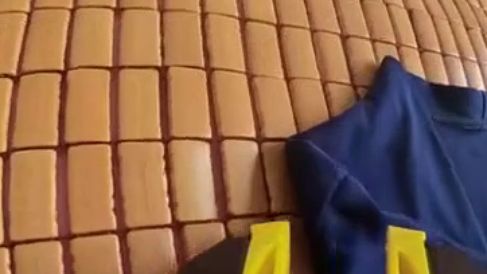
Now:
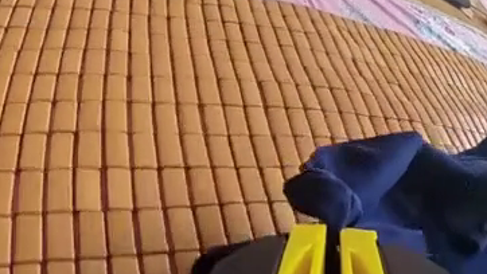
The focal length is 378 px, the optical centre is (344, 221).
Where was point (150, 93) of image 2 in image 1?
[268, 4]
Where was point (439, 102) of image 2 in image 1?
out of view
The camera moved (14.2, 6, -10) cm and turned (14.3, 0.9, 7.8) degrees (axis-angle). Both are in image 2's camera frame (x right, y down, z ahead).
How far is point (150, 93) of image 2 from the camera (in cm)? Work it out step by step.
Same point in image 1: (268, 4)
Lens distortion: too large to triangulate
Depth by eye ≈ 38.1 cm
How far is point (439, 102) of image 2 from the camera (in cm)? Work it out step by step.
Same point in image 1: out of view, so can't triangulate
Depth by eye ≈ 68.8 cm
